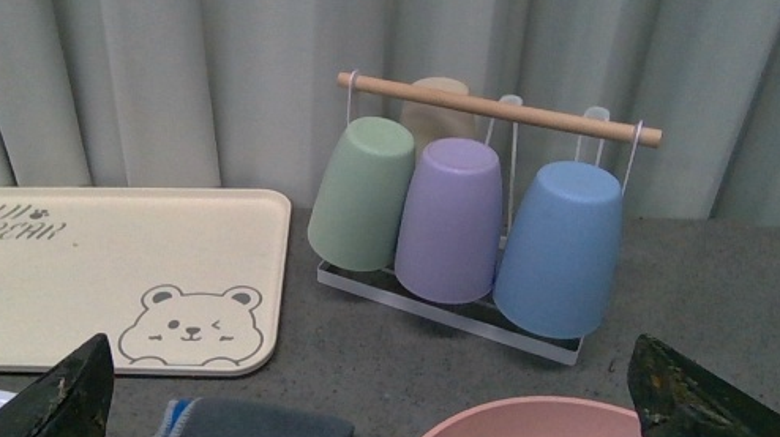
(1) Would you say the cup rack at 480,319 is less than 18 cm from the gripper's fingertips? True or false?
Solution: False.
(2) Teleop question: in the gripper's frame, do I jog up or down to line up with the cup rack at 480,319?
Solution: Down.
